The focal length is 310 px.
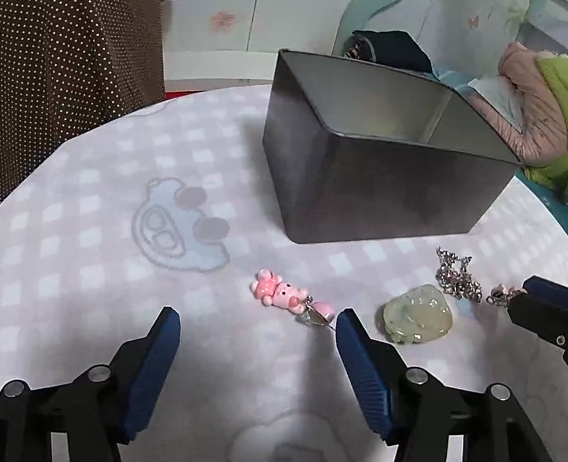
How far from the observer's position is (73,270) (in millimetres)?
122

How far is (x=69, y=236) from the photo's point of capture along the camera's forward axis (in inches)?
5.22

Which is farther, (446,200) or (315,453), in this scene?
(446,200)

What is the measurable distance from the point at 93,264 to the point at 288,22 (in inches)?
49.90

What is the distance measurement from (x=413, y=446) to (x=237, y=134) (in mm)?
203

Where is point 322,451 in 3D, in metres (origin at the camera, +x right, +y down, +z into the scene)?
(0.017, 0.086, 0.099)

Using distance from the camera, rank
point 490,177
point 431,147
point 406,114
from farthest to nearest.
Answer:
1. point 406,114
2. point 490,177
3. point 431,147

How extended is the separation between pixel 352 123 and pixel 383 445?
201mm

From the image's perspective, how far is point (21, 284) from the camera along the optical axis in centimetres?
10.9

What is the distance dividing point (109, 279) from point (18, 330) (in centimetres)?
5.4

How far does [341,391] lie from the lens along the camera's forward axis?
0.382ft

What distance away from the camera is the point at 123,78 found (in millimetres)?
459

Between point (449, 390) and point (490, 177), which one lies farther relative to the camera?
point (490, 177)

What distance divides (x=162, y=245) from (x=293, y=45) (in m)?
1.28

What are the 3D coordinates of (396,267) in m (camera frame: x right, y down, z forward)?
(0.063, 0.020, 0.164)

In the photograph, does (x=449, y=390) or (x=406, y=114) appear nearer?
(x=449, y=390)

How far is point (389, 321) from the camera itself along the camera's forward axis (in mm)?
134

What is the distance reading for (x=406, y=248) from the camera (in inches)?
6.86

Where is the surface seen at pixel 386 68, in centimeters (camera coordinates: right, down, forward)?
(7.1, -10.9, 18.0)

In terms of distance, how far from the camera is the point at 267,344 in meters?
0.12

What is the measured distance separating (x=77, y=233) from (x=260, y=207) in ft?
0.33

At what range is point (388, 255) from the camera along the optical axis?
0.17m

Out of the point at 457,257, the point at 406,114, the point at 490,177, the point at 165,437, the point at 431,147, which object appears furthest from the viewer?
the point at 406,114
